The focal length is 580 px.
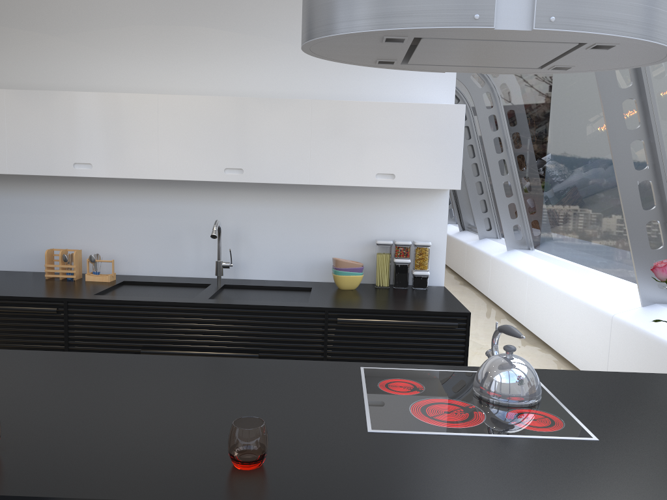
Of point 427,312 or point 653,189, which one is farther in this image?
point 653,189

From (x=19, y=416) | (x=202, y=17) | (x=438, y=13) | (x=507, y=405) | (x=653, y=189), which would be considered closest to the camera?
(x=438, y=13)

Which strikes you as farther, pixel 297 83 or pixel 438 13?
pixel 297 83

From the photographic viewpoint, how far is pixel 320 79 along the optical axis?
382 centimetres

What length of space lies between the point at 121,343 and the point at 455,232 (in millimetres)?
8486

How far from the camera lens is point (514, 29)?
1.46 m

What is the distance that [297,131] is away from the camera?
353 cm

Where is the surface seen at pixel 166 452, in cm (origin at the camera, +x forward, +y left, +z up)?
(144, 42, -51)

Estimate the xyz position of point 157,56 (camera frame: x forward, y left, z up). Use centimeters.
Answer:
(382, 116, 128)

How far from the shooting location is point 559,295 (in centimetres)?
532

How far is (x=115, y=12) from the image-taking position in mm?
3787

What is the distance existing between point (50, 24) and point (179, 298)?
209 cm

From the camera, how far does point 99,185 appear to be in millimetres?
3918

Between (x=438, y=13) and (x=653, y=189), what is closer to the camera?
(x=438, y=13)

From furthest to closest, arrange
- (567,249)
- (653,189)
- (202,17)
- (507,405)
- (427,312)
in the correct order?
(567,249) > (653,189) > (202,17) > (427,312) > (507,405)

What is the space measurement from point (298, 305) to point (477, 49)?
6.08ft

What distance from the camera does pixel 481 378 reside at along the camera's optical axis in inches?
74.9

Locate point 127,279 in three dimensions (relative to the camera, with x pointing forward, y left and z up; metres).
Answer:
(3.80, 1.36, -0.20)

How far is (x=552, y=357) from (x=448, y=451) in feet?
13.8

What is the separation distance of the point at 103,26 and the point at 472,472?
143 inches

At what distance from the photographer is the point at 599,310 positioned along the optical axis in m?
4.50

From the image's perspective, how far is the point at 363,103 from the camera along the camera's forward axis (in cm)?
350

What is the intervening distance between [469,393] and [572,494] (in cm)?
62
